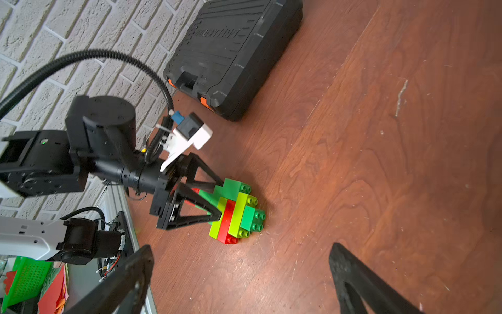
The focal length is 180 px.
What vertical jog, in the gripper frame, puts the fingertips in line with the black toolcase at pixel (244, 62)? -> 3.3 in up
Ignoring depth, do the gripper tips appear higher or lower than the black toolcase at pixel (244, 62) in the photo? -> lower
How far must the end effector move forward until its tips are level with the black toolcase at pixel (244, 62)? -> about 12.2 in
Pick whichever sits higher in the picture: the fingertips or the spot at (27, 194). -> the spot at (27, 194)
